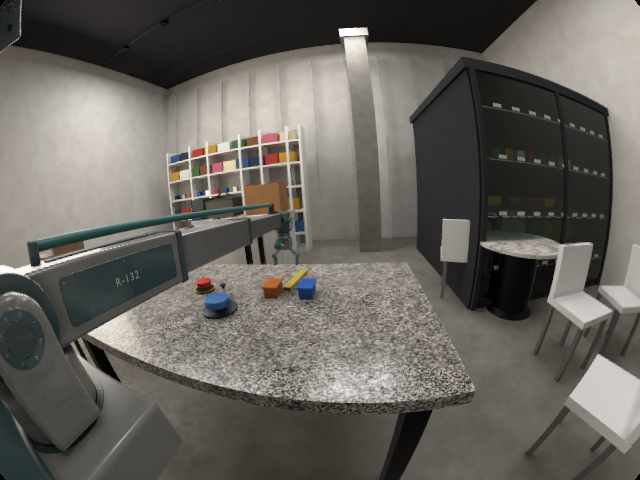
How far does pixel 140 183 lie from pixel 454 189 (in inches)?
259.91

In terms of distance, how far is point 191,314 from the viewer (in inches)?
34.60

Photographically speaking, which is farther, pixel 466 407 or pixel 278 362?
pixel 466 407

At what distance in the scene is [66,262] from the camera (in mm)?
158

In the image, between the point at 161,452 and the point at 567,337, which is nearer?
the point at 161,452

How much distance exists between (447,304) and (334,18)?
17.550 feet

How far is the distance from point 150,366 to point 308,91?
571.4 centimetres

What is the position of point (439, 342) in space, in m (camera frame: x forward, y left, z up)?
(0.622, -0.366, -0.314)

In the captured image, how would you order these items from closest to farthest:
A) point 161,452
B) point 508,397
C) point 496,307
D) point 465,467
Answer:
point 161,452 → point 465,467 → point 508,397 → point 496,307

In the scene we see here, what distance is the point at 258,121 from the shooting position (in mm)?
5102

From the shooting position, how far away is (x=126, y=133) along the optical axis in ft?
13.306

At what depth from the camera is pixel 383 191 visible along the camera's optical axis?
5102 mm

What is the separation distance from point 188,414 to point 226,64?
6.951 metres

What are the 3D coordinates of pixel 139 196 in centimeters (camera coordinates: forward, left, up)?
(476.3, 456.1, 109.9)

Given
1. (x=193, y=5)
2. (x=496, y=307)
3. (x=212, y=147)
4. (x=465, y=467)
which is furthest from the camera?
(x=212, y=147)

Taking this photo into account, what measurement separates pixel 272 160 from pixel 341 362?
4.298 meters

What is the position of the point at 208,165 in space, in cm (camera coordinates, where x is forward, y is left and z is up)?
(451.9, 236.5, 158.0)

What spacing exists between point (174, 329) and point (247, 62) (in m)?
6.445

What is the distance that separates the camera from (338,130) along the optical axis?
4.921m

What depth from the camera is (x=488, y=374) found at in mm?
1179

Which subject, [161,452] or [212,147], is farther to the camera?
[212,147]

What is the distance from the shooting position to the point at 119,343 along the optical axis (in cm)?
61.7

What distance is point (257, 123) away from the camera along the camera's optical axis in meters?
5.117
